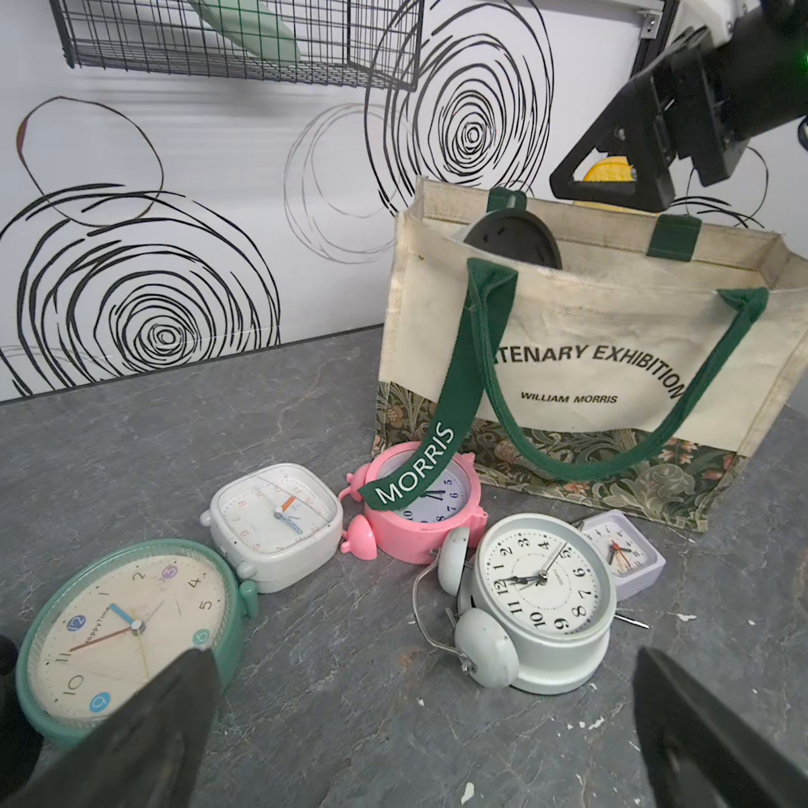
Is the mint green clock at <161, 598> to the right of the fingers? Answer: no
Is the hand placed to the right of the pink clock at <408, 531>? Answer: yes
